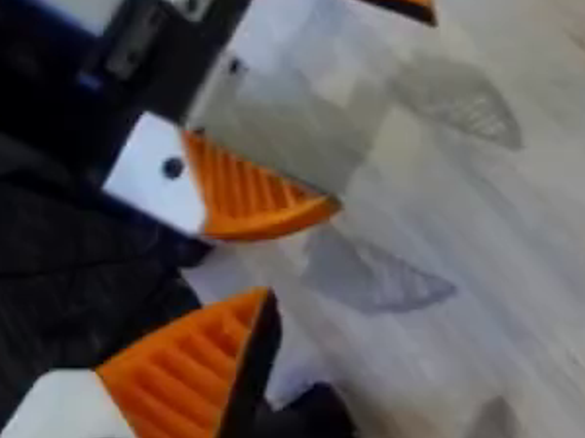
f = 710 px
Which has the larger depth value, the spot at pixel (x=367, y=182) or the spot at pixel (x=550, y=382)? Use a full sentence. In this photo, of the spot at pixel (x=367, y=182) and the spot at pixel (x=550, y=382), the more distant one is the spot at pixel (x=367, y=182).
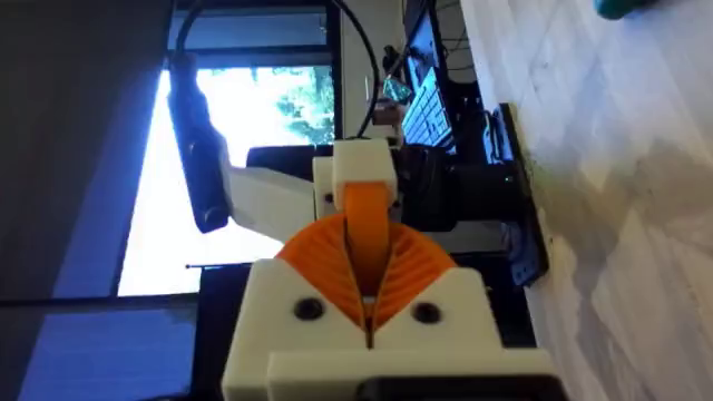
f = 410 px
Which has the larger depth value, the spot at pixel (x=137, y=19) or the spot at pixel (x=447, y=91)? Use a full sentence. In this photo, of the spot at pixel (x=137, y=19) and the spot at pixel (x=447, y=91), the more distant one is the spot at pixel (x=137, y=19).
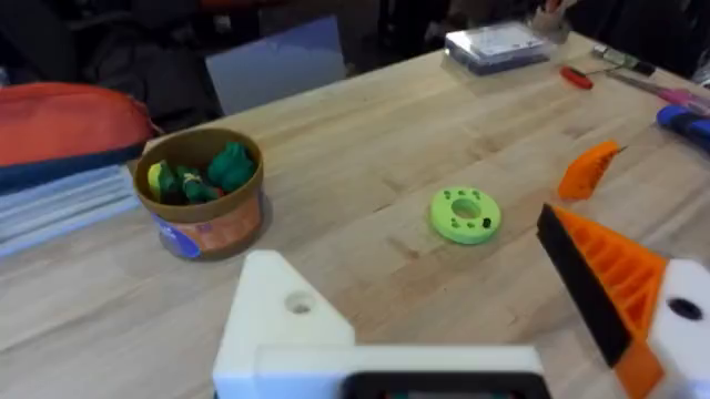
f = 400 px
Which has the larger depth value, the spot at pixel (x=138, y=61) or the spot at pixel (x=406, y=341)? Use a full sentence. In this photo, of the spot at pixel (x=138, y=61) and the spot at pixel (x=406, y=341), the more distant one is the spot at pixel (x=138, y=61).
